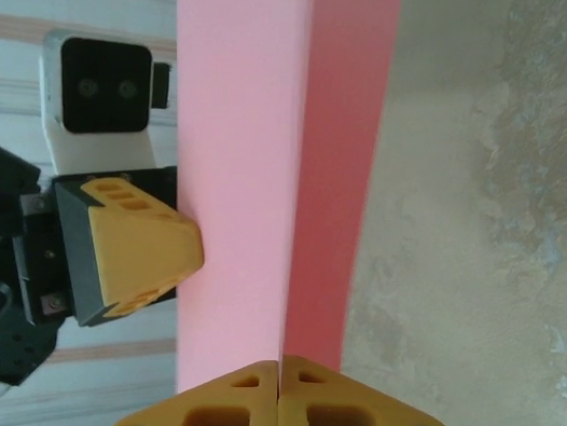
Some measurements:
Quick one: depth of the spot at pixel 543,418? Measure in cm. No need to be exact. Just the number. 22
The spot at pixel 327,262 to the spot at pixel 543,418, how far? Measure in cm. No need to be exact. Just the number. 19
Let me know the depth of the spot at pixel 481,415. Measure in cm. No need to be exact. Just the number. 25
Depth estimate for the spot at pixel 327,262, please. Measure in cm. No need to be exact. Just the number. 10
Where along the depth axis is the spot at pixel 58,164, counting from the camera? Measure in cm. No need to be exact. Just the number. 19
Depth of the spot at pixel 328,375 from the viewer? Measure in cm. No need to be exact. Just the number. 8
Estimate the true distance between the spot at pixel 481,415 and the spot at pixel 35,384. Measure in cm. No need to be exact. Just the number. 73
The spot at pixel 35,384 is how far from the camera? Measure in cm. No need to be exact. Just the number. 70
